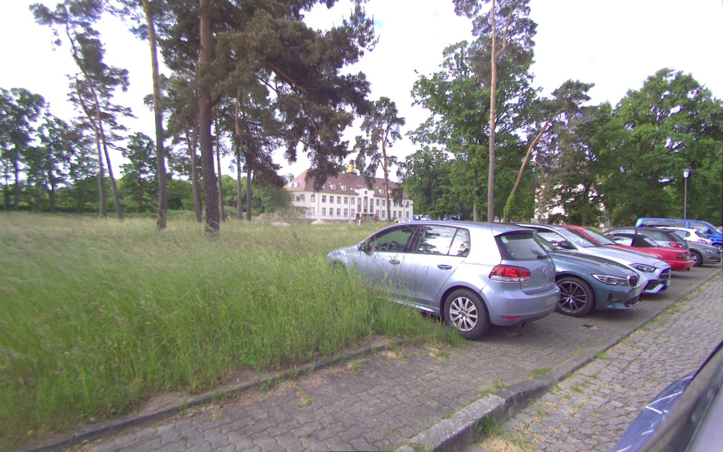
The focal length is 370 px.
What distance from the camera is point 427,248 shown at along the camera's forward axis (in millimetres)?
5389

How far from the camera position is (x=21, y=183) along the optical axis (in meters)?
76.2

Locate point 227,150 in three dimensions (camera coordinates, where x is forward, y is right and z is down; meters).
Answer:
(12.24, -4.22, -2.26)

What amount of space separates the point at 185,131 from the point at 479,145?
46161 mm

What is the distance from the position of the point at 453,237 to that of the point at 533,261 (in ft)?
3.45

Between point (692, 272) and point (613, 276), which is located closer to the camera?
point (613, 276)

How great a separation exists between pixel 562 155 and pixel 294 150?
145ft

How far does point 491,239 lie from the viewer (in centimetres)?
481

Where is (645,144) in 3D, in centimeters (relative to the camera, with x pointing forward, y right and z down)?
(6576, 5079, -1316)

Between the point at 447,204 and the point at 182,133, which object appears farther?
the point at 447,204

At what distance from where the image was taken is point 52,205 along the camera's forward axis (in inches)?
3144

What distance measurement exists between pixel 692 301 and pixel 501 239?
5984 millimetres

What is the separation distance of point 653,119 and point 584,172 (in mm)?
21023

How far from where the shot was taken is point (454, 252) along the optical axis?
5.07m

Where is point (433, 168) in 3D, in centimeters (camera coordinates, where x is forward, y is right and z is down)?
(7817, 1602, -1072)

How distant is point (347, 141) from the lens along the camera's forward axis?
1015 centimetres

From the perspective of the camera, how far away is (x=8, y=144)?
7706 cm

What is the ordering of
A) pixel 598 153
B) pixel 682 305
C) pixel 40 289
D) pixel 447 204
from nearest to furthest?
1. pixel 40 289
2. pixel 682 305
3. pixel 598 153
4. pixel 447 204

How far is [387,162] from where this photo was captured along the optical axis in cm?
6525

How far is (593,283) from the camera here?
6.13 m

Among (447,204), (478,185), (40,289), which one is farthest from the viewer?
(447,204)

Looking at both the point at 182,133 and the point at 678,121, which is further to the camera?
the point at 678,121

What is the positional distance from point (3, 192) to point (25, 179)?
466 cm
